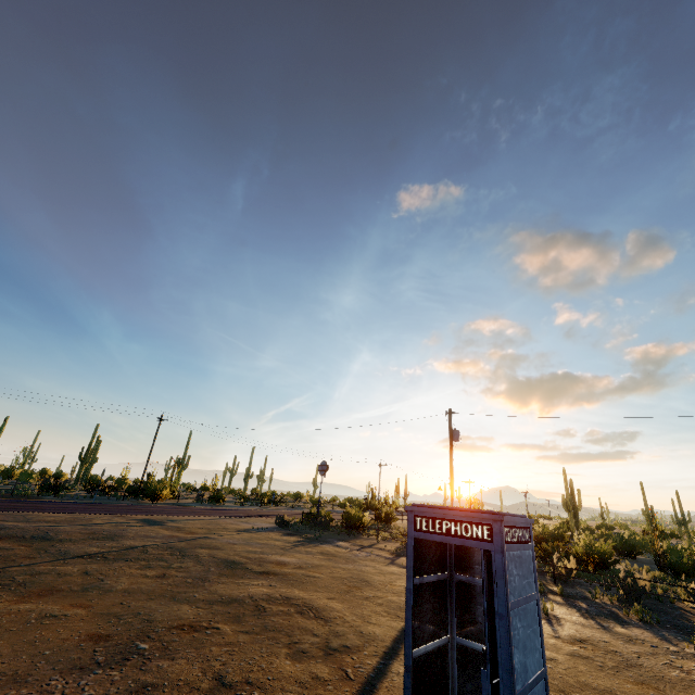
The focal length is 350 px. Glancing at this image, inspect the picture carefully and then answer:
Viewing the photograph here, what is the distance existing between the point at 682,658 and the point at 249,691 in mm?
10006

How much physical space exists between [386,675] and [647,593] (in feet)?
44.6

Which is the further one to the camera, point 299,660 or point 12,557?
point 12,557

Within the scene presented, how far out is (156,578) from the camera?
9.95 meters

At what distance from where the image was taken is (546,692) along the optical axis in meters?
3.22

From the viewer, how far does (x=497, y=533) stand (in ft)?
10.3

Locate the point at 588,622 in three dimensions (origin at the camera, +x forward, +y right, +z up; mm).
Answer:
(10109, 6998, -8009)

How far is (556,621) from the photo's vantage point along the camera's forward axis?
9.84 m

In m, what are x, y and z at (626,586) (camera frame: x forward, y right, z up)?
(13.98, 11.21, -9.64)

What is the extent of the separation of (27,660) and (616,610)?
15.9m

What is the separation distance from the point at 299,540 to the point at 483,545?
18.5 m

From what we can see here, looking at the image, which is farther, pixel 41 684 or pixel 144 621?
pixel 144 621

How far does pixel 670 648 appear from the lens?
864cm

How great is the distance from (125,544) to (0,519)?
281 inches

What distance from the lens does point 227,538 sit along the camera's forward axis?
55.1 ft

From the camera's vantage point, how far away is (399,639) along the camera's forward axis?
744 cm

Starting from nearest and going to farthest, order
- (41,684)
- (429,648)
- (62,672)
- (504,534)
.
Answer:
1. (504,534)
2. (429,648)
3. (41,684)
4. (62,672)

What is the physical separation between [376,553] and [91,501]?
24.8m

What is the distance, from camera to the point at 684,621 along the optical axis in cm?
1133

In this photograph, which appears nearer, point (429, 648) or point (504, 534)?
point (504, 534)

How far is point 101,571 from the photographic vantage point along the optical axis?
9945 millimetres

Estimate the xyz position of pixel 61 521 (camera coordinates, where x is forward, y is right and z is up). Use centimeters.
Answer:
(1650, -1359, -828)

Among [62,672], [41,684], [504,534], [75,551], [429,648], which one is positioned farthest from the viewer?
[75,551]
